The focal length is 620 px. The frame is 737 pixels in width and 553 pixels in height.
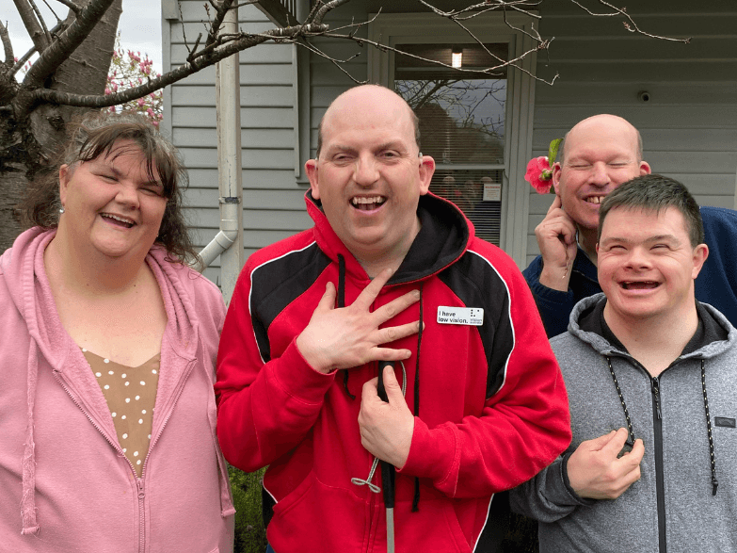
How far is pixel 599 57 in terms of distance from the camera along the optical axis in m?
5.36

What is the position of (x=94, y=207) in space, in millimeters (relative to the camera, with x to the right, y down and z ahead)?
(-726, -182, 1624)

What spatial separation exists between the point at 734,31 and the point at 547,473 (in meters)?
5.03

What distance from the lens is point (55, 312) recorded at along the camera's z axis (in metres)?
1.63

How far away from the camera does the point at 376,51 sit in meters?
5.55

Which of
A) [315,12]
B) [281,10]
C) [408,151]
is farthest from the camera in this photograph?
[281,10]

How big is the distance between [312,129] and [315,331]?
4.38 m

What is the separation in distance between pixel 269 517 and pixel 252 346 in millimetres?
515

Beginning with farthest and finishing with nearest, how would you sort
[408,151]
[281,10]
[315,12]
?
1. [281,10]
2. [315,12]
3. [408,151]

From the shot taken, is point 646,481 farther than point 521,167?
No

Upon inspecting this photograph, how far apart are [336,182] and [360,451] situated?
0.69 metres

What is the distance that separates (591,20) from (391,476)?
4.93m

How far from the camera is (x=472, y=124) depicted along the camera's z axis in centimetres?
563

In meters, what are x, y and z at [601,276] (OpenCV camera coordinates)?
(0.66, 0.00, 1.80)

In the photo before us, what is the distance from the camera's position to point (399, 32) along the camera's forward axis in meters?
5.52

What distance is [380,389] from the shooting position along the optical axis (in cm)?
159

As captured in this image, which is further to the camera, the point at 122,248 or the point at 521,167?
the point at 521,167

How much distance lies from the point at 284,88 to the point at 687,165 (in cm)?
358

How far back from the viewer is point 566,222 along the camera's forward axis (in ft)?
6.97

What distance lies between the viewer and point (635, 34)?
5.29m

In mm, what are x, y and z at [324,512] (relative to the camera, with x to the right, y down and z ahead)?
(-115, 609, 1606)

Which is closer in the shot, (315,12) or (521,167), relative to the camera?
(315,12)

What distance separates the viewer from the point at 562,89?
5456 millimetres
